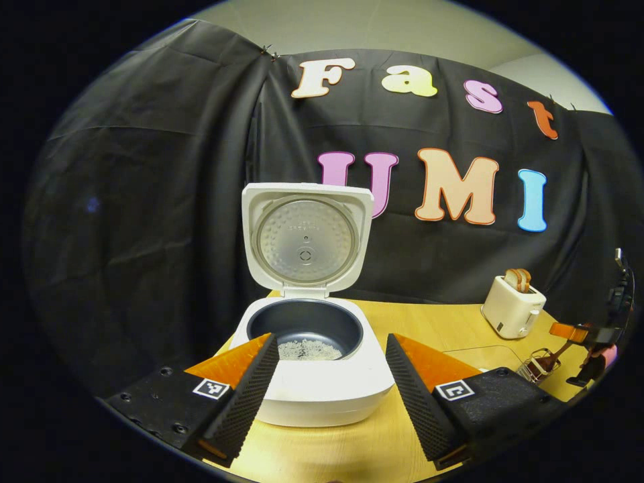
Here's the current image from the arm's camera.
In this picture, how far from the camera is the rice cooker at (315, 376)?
201mm
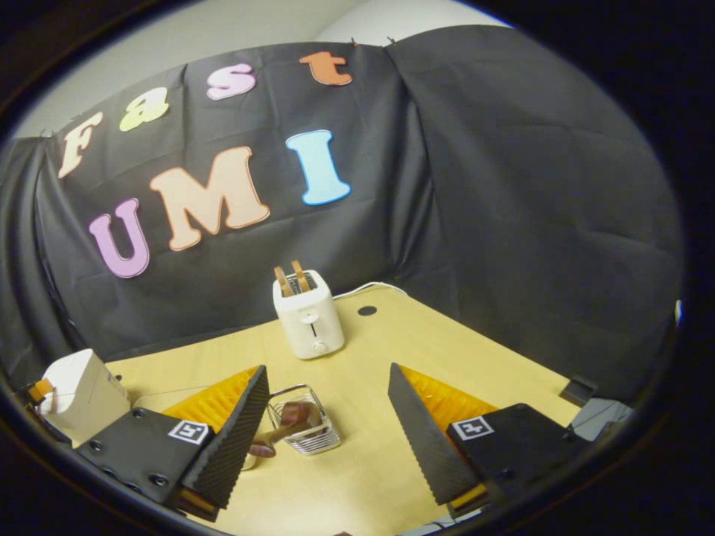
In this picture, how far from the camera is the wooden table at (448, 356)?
462mm
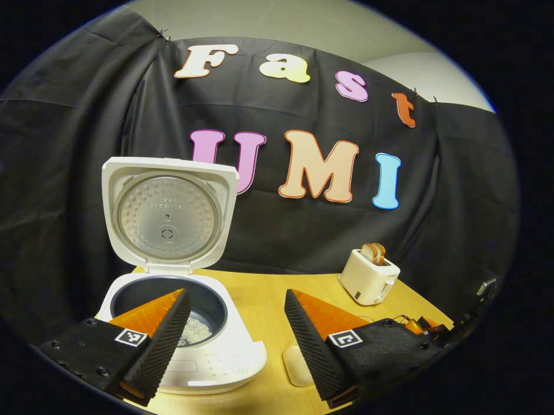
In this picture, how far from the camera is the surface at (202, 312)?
310mm
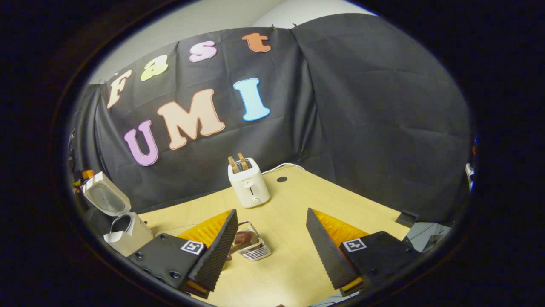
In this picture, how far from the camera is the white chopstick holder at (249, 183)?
498mm
